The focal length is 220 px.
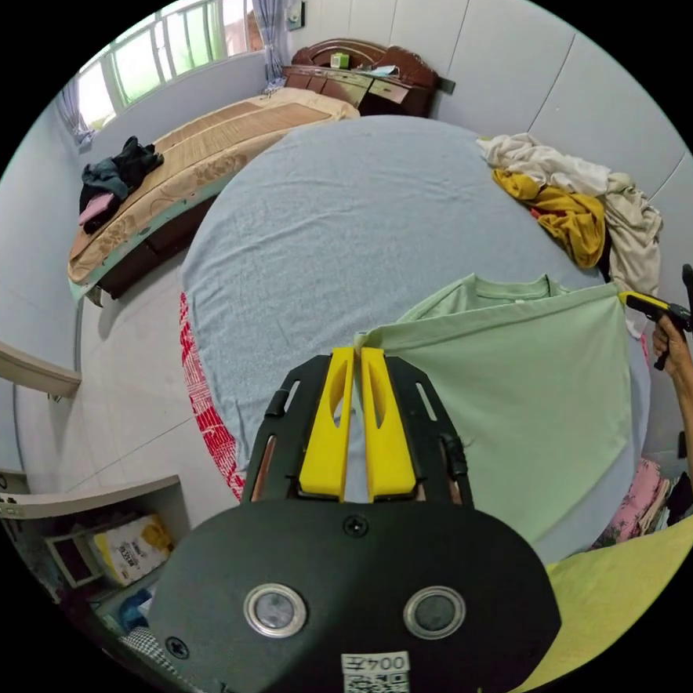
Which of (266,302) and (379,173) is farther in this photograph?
(379,173)

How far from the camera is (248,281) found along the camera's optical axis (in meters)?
0.30

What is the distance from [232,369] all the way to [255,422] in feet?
0.25

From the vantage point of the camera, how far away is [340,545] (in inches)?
1.57

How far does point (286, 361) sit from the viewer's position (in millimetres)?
271

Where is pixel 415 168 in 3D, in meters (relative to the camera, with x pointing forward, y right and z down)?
(0.411, 0.159, -0.426)

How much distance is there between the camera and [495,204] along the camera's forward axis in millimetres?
393

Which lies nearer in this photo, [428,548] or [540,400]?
[428,548]

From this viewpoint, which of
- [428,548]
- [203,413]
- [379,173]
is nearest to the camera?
[428,548]

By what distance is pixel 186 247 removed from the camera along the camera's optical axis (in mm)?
1384

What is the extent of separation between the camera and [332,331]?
0.28 metres

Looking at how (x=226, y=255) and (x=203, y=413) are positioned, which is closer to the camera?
(x=203, y=413)

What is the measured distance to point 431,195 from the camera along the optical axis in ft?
1.25

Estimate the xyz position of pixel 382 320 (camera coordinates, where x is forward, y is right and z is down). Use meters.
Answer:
(0.291, 0.048, -0.035)

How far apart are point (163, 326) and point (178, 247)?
67.8cm

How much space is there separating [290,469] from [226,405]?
231mm

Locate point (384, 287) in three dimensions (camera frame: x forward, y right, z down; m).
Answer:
(0.307, 0.054, -0.085)

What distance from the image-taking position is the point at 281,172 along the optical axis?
390 millimetres

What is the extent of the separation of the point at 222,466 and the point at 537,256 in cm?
69.3

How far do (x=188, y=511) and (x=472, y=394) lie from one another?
159.1 centimetres

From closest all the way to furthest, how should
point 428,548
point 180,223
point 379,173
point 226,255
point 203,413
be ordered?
point 428,548
point 203,413
point 226,255
point 379,173
point 180,223

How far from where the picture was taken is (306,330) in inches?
11.18

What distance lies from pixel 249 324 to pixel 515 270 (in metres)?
0.47
